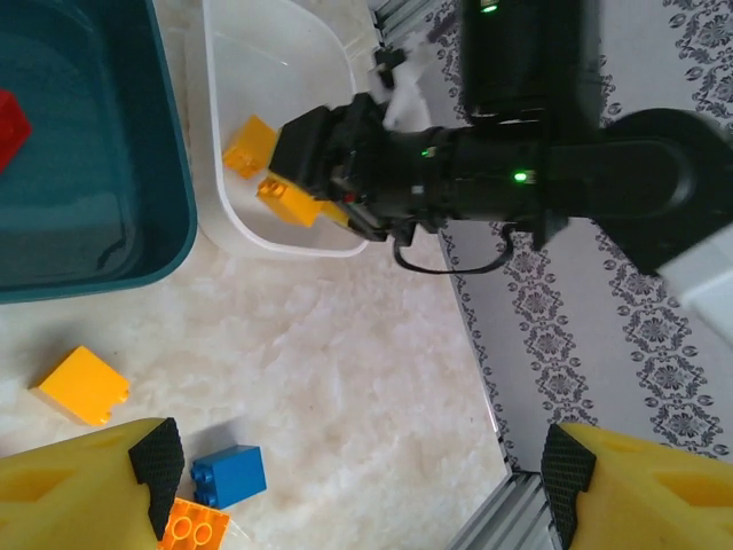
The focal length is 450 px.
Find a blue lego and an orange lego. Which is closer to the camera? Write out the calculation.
Blue lego: at (227, 476), depth ≈ 31.1 cm
Orange lego: at (83, 386), depth ≈ 26.3 cm
Depths: 26.3 < 31.1
Closer: orange lego
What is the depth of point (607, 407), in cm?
59.1
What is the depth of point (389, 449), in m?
0.469
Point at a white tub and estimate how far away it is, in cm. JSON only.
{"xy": [263, 57], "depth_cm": 45.6}
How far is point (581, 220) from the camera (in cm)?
57.4
